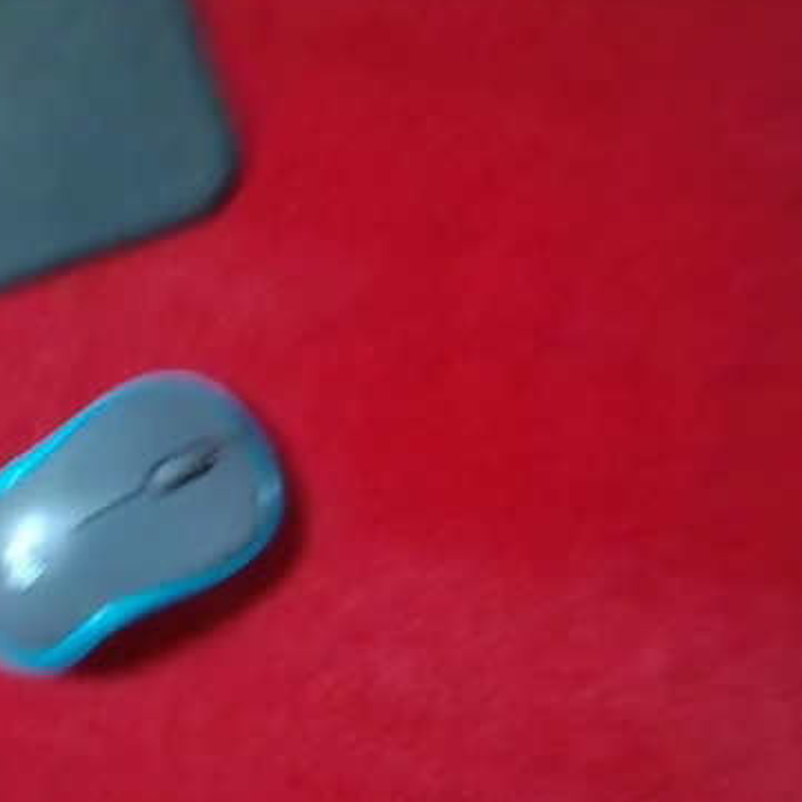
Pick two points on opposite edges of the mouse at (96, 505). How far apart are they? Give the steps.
Real size ≈ 5.5 cm
Edge pixels: (55, 432), (156, 610)
Size in the image = sqrt((156 - 55)^2 + (610 - 432)^2) = 205 px
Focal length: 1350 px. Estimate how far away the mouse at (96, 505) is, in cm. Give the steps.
Distance = focal length * real size / size in the image = 1350 * 5.5 / 205 = 36.2 cm
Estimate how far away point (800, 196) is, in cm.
36.0
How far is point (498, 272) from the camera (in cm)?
37.3
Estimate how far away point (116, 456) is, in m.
0.357
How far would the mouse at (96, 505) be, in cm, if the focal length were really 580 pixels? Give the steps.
Distance = focal length * real size / size in the image = 580 * 5.5 / 205 = 15.6 cm
